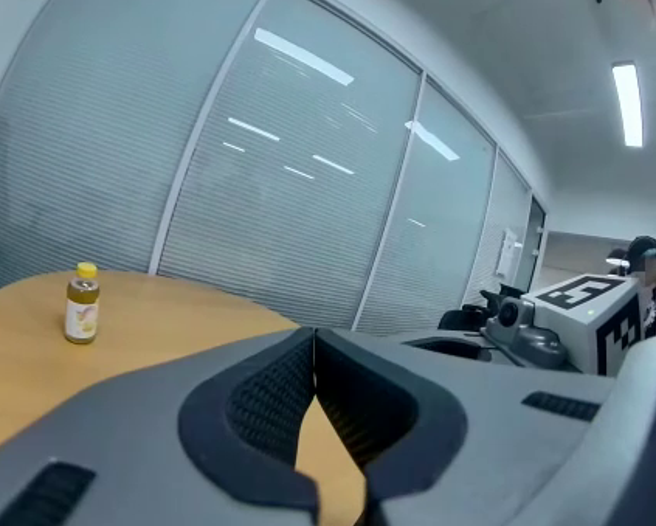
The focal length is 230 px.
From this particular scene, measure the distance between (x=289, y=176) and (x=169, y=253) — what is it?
0.64 metres

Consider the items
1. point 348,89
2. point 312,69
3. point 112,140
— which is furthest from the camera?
point 348,89

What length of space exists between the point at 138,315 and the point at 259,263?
58.8cm

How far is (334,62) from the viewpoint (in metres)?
0.96

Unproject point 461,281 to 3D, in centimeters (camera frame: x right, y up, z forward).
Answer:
(111.4, -18.5, 186.8)

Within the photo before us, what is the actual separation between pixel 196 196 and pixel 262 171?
0.31 meters

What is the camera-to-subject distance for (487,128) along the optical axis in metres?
1.62

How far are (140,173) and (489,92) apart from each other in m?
2.76

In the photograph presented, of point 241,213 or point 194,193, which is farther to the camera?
point 241,213

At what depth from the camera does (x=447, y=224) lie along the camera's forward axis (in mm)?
1615

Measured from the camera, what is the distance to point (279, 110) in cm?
92.2

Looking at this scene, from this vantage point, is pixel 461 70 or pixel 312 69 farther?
pixel 461 70

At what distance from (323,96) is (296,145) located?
1.000 ft

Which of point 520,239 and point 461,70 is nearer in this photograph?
point 461,70

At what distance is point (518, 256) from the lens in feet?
7.83

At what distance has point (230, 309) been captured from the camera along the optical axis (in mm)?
856

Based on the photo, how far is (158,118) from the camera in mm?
707

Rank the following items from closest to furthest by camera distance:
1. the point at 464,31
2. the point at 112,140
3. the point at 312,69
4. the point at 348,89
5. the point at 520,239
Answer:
the point at 112,140 < the point at 312,69 < the point at 348,89 < the point at 464,31 < the point at 520,239

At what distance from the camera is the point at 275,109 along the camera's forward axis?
91.1 centimetres

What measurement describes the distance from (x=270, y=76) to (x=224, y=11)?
42.6 centimetres

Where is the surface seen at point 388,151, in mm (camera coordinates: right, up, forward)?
(362, 639, 1242)

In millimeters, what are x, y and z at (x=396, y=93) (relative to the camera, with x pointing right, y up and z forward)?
(437, 1010, 1170)

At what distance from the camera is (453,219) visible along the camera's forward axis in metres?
1.64
